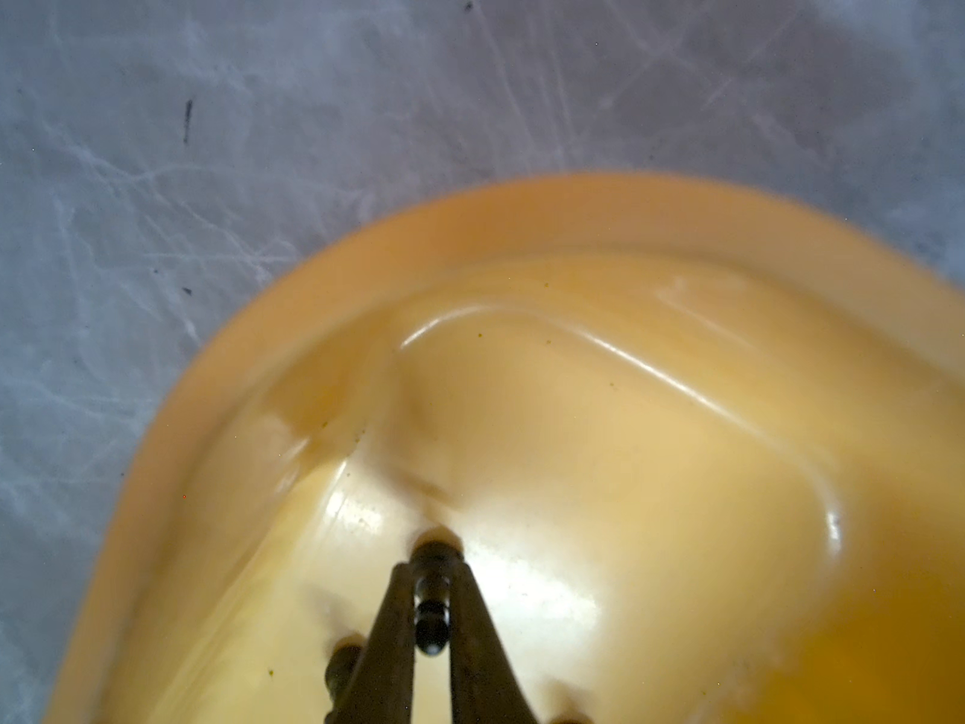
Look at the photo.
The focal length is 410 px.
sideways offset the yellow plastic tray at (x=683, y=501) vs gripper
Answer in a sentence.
It's 0.069 m right.
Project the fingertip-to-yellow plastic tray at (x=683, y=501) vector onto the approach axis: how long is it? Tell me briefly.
About 0.019 m.
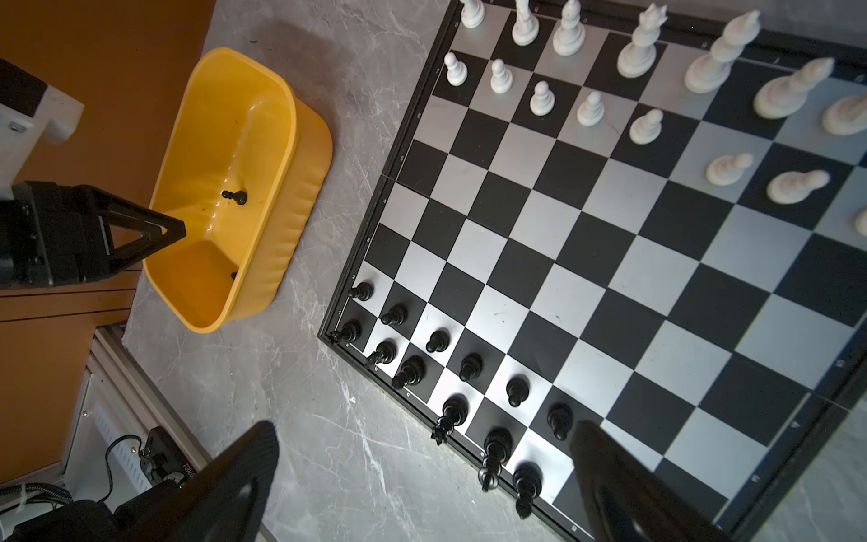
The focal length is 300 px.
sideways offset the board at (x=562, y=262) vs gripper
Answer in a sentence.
It's 0.099 m right.
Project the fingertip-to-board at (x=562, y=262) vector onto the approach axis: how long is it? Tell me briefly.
About 0.126 m.
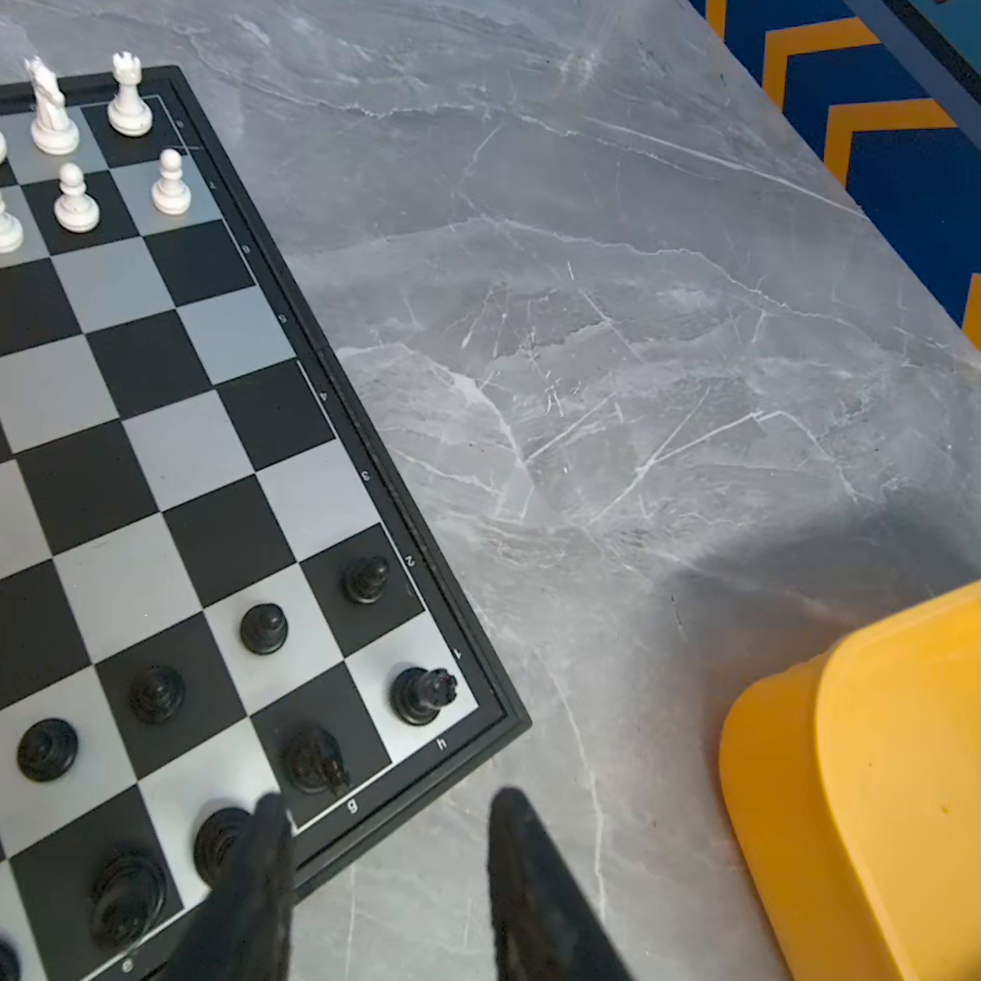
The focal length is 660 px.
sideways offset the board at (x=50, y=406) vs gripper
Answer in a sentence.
It's 0.119 m left.
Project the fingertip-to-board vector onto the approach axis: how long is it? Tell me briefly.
About 0.156 m.
